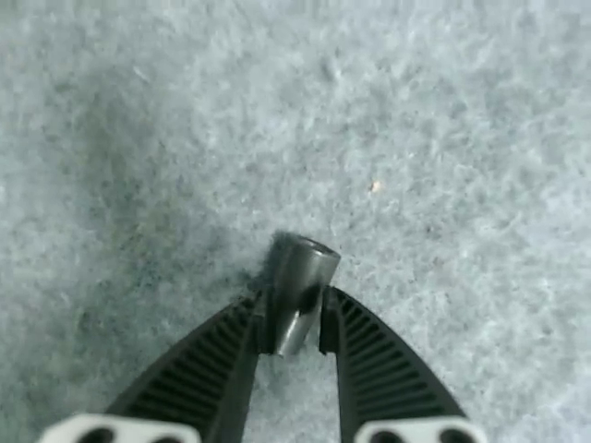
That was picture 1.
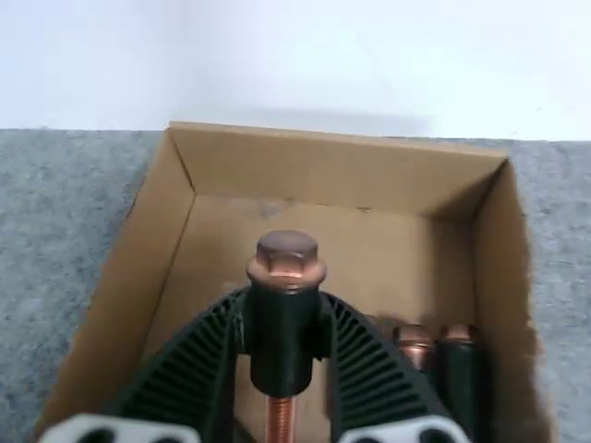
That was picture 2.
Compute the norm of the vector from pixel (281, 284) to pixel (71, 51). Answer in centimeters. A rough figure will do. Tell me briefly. They're about 20 centimeters apart.
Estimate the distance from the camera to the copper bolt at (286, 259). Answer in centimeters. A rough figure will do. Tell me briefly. It's roughly 11 centimeters from the lens.
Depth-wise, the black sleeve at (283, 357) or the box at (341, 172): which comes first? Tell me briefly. The black sleeve, by the look of it.
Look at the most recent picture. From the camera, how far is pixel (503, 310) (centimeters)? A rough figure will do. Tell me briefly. 17 centimeters from the camera.
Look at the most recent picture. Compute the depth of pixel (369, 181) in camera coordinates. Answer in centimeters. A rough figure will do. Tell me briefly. Roughly 21 centimeters from the viewpoint.
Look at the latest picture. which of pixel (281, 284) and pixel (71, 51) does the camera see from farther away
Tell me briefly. Pixel (71, 51) is further.
